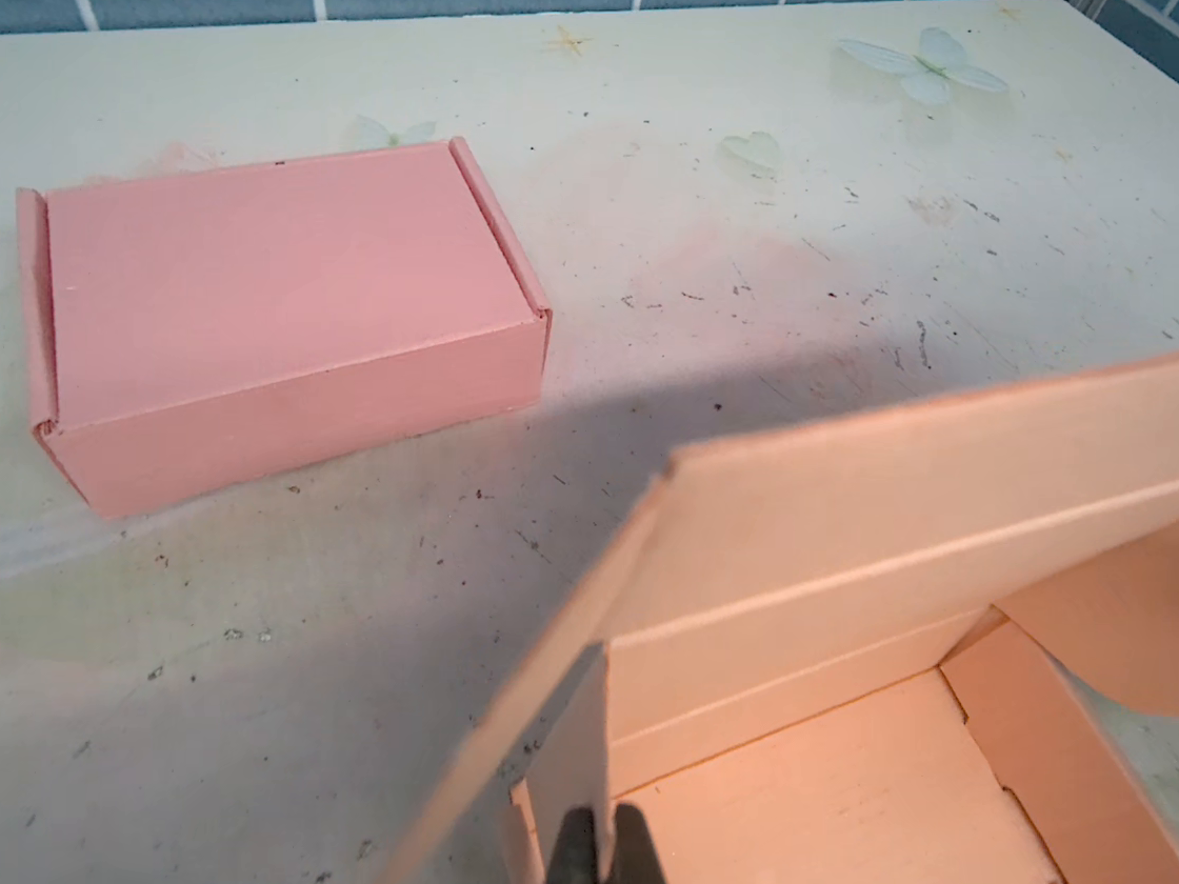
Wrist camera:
To protect a centred gripper from the pink box near [277, 316], on which side should a bumper pad go, left or right?

left

Is there more horizontal room between the paper box near [767, 759] and the right edge of the photo than between it and the left edge?

no

To get the pink box near [277, 316] out of the picture by the longest sideways route, do I slide it left or right?

right

